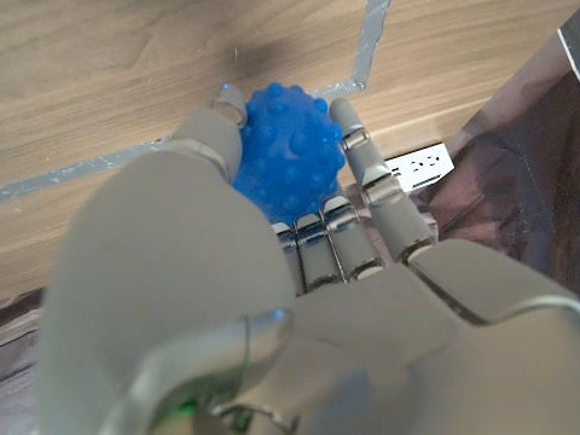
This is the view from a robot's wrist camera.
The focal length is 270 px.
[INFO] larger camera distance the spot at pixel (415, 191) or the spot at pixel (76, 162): spot at pixel (415, 191)
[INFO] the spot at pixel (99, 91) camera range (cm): 18
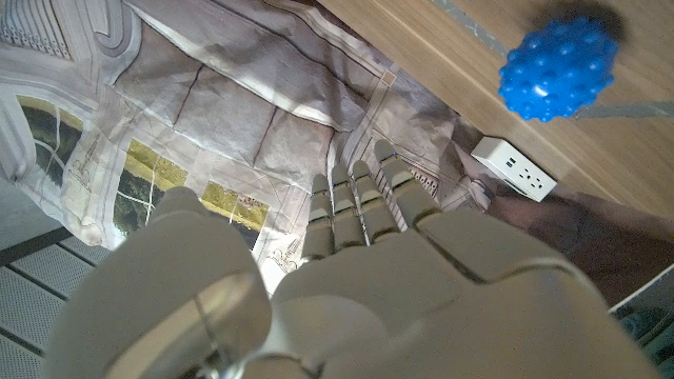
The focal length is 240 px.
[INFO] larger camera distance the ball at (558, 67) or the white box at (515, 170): white box
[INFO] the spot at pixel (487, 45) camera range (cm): 25
